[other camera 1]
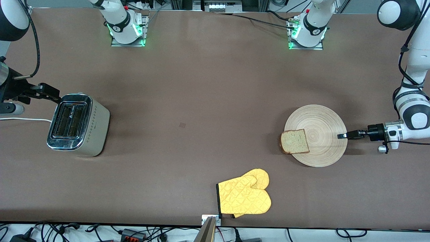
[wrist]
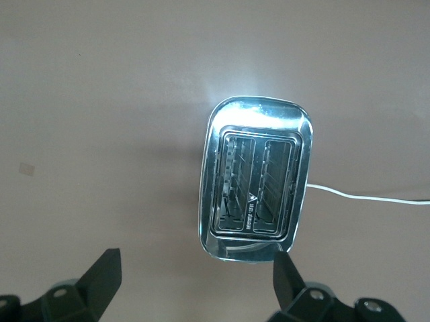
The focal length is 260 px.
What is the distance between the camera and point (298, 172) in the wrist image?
Seen from the camera, point (298, 172) in the wrist image lies at a depth of 38.2 cm.
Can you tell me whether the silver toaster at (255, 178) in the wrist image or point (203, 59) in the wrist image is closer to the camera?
The silver toaster at (255, 178) in the wrist image and point (203, 59) in the wrist image differ in depth, and the closer of them is the silver toaster at (255, 178) in the wrist image.
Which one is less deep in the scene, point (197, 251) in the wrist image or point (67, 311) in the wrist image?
Depth-wise, of point (197, 251) in the wrist image and point (67, 311) in the wrist image, the nearer is point (67, 311) in the wrist image.
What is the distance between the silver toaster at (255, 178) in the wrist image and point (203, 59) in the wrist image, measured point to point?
The distance from the silver toaster at (255, 178) in the wrist image to point (203, 59) in the wrist image is 28.1 cm.
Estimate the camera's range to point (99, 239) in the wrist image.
Measured from the camera, point (99, 239) in the wrist image is 57.6 cm away.
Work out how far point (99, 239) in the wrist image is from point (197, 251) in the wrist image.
The distance from point (99, 239) in the wrist image to point (197, 251) in the wrist image is 22.2 cm.
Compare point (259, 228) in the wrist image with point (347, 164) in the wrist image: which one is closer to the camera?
From the camera's viewpoint, the closer of point (259, 228) in the wrist image and point (347, 164) in the wrist image is point (259, 228) in the wrist image.
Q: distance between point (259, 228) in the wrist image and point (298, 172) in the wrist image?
Between point (259, 228) in the wrist image and point (298, 172) in the wrist image, the distance is 10.5 cm.
